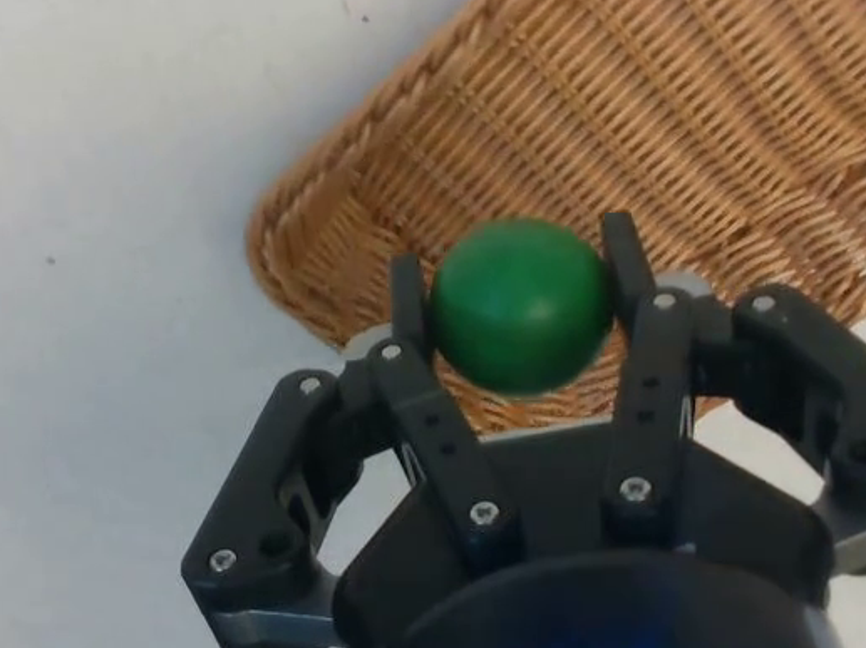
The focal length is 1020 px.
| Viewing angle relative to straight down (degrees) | 36 |
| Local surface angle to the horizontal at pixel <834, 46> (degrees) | 4 |
